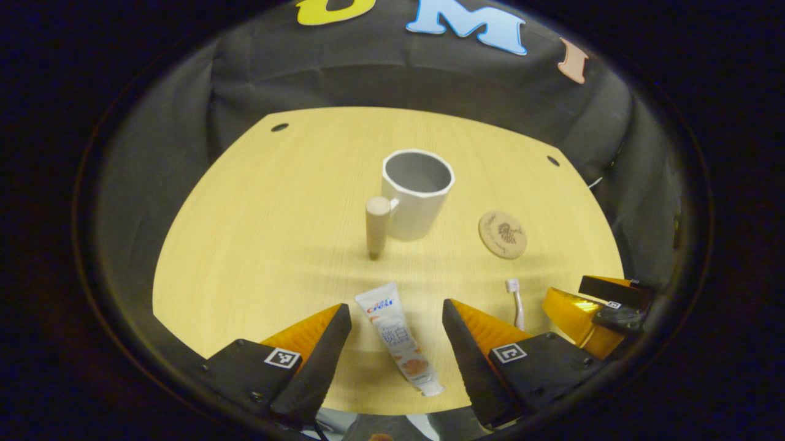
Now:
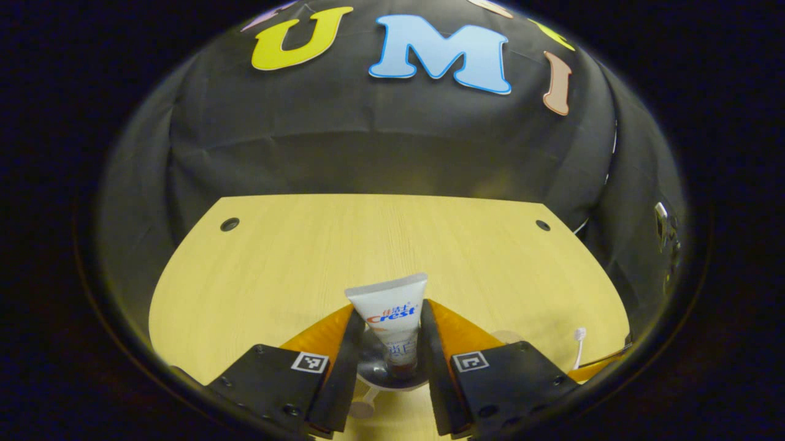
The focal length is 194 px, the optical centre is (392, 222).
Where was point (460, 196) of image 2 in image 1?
[480, 125]
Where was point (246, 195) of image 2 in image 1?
[291, 109]
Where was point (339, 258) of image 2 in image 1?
[370, 150]
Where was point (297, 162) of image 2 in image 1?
[341, 86]
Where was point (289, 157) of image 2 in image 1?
[334, 83]
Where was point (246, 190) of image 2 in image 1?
[293, 110]
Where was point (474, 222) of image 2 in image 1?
[485, 145]
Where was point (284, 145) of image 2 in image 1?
[330, 74]
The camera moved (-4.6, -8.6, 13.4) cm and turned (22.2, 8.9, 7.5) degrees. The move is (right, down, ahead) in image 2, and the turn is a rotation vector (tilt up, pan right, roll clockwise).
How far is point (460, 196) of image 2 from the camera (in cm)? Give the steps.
Same point in image 1: (480, 125)
Lens distortion: too large to triangulate
Estimated depth ≈ 65.1 cm
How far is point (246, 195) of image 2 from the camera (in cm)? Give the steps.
Same point in image 1: (291, 109)
Lens distortion: too large to triangulate
Estimated depth ≈ 53.8 cm
